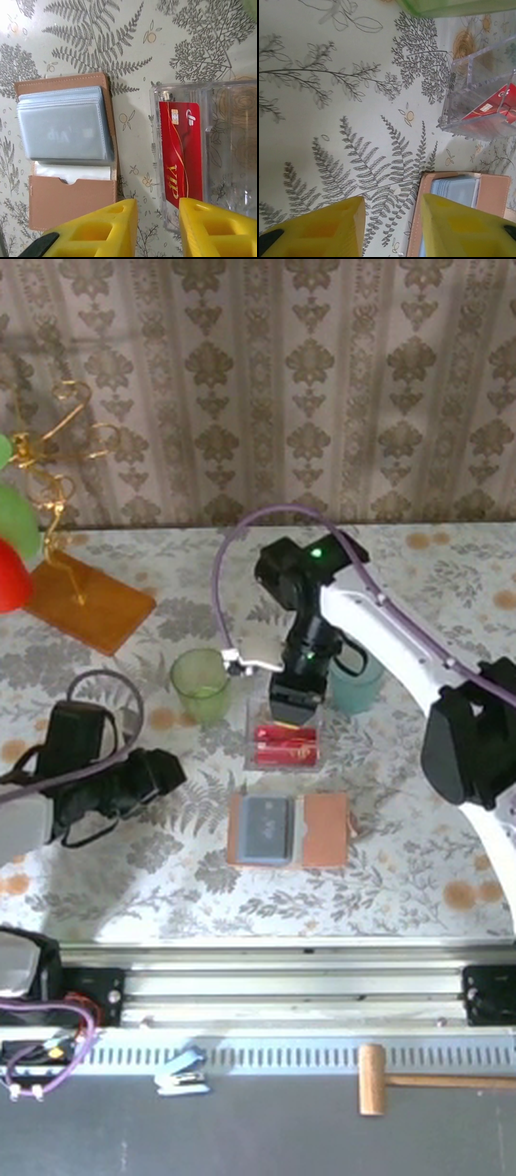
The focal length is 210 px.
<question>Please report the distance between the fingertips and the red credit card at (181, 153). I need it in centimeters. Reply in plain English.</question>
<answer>That's about 6.1 centimeters.</answer>
